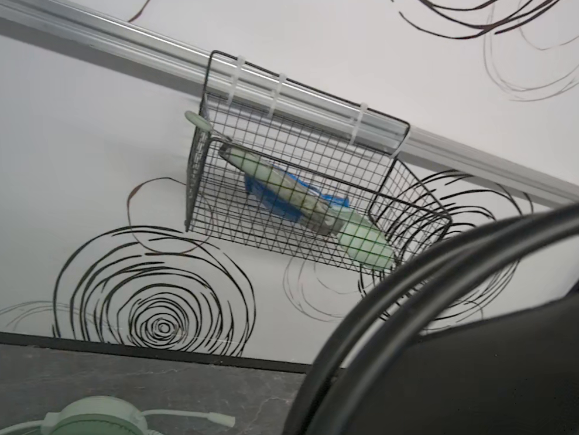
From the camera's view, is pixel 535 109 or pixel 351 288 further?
pixel 351 288

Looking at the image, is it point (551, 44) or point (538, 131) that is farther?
point (538, 131)

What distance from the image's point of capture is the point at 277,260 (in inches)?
24.99

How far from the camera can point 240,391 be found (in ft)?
1.980

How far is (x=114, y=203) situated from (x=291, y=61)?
0.960 ft

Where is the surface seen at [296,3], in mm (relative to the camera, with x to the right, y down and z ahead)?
(8, -220, 468)

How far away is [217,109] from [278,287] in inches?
11.78

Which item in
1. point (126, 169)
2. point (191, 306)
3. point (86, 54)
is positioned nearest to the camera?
point (86, 54)

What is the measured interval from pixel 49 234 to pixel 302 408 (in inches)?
22.61

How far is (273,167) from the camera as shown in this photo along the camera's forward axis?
1.146 feet

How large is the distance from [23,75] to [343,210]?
0.385 meters

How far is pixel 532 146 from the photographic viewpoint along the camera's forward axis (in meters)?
0.608

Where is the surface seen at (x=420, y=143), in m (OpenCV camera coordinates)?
(0.174, -0.088, 0.539)

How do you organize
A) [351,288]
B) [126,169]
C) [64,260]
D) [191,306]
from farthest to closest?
[351,288] > [191,306] > [64,260] > [126,169]

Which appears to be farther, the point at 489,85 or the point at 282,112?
the point at 489,85

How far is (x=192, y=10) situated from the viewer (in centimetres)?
45.5

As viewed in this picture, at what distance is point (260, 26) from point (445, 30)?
228mm

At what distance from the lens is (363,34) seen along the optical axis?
0.495 meters

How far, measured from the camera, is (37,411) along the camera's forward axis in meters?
0.471

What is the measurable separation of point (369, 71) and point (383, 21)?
0.171 ft

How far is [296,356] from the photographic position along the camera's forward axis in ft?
2.371

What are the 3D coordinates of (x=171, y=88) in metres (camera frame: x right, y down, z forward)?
(-0.142, -0.140, 0.489)

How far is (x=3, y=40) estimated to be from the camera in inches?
17.32
